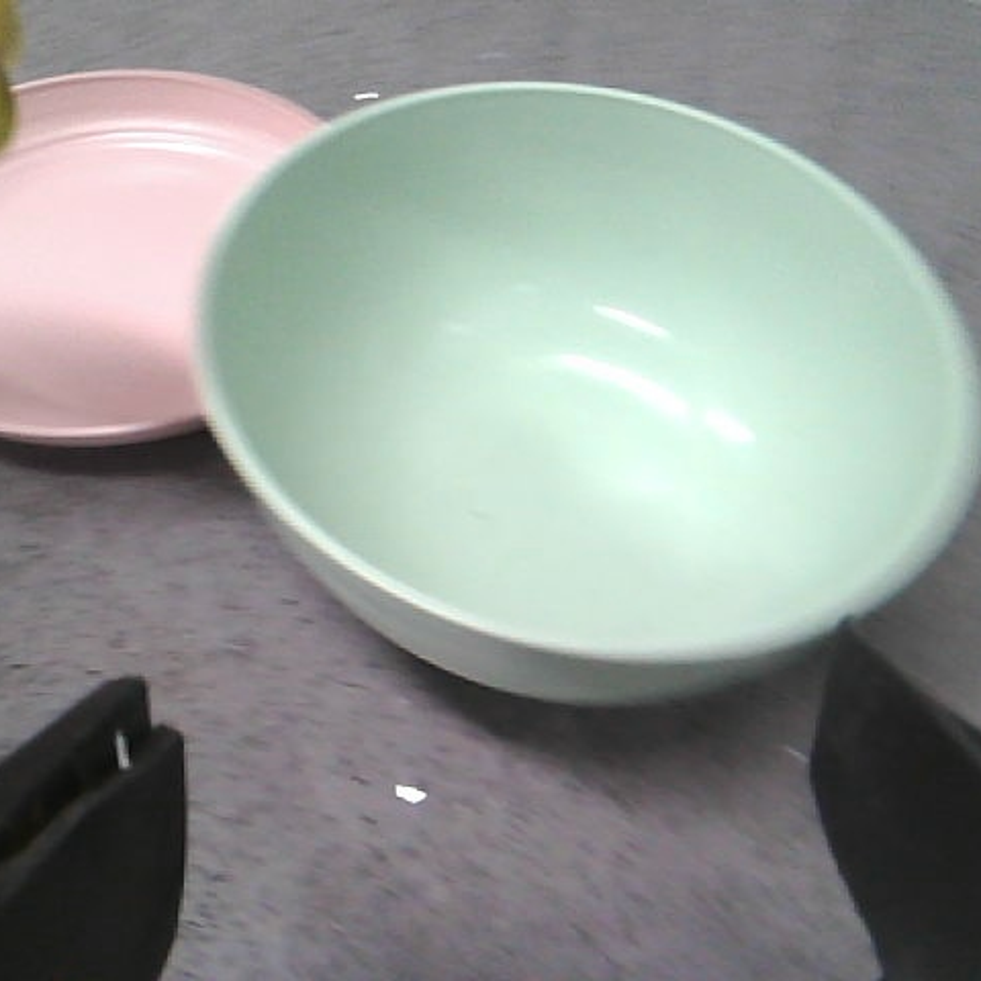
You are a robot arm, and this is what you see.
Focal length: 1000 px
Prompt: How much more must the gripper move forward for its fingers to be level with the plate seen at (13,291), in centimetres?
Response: 27.5

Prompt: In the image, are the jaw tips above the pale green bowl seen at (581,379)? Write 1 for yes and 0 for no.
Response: 0

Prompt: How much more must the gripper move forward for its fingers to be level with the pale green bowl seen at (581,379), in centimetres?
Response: 24.3

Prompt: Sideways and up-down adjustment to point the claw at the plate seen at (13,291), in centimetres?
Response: left 17.5, up 0.0

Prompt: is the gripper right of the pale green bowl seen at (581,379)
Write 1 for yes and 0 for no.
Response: 0

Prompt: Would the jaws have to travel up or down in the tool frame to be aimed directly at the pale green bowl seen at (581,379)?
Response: down

